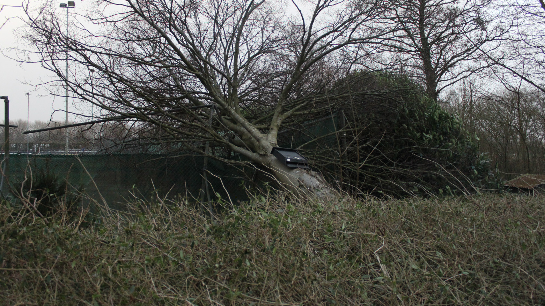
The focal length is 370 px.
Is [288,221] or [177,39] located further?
[177,39]

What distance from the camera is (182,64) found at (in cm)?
689

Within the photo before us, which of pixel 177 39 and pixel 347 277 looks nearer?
pixel 347 277

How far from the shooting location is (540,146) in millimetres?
12488

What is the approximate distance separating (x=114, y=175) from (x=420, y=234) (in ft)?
16.4

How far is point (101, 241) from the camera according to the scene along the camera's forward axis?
2.68 metres

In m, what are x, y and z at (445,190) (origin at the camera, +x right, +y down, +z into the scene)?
(3.17, 0.69, 6.71)

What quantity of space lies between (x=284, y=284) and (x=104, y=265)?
1.19 metres

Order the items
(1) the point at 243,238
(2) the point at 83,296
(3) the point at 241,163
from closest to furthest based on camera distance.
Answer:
(2) the point at 83,296 < (1) the point at 243,238 < (3) the point at 241,163

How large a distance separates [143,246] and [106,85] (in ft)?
13.5

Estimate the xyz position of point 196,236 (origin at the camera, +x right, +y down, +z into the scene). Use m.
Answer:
(-0.60, 0.66, 2.88)

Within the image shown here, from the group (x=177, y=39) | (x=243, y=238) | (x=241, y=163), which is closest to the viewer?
(x=243, y=238)

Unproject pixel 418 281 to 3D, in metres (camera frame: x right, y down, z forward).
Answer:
(0.94, 0.83, 2.37)

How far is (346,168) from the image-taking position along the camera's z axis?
6.43 metres

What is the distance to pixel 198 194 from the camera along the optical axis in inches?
254

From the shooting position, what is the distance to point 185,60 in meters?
6.40

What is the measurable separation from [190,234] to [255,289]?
2.63ft

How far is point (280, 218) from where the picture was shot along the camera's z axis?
9.98 ft

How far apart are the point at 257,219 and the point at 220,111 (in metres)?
4.63

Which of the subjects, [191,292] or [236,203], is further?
[236,203]

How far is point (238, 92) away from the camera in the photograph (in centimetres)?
868

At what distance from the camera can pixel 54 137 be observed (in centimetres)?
657

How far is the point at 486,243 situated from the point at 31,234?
3308 mm
